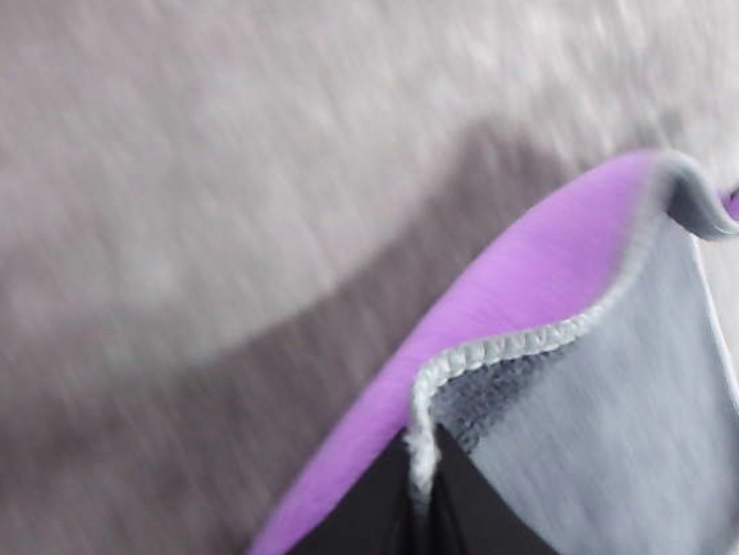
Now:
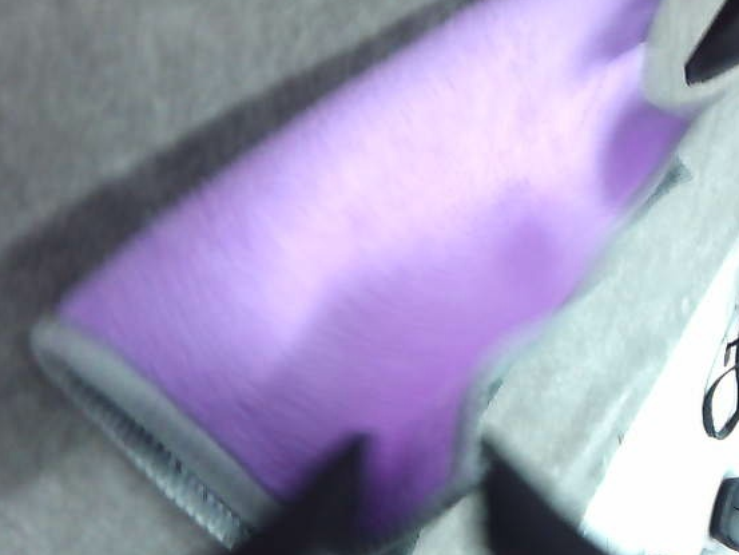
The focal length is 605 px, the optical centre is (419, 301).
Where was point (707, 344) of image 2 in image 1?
out of view
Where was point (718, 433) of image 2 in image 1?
out of view
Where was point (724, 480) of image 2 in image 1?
out of view
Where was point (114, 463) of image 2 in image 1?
out of view
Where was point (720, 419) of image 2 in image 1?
out of view
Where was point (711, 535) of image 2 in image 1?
out of view
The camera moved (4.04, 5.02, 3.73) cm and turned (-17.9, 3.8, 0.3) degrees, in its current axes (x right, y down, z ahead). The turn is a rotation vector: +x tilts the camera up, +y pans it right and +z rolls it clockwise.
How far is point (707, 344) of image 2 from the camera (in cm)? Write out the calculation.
Match in image 1: out of view, so can't triangulate
Estimated depth ≈ 43.0 cm
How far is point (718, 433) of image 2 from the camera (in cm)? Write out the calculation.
Match in image 1: out of view, so can't triangulate
Estimated depth ≈ 47.3 cm
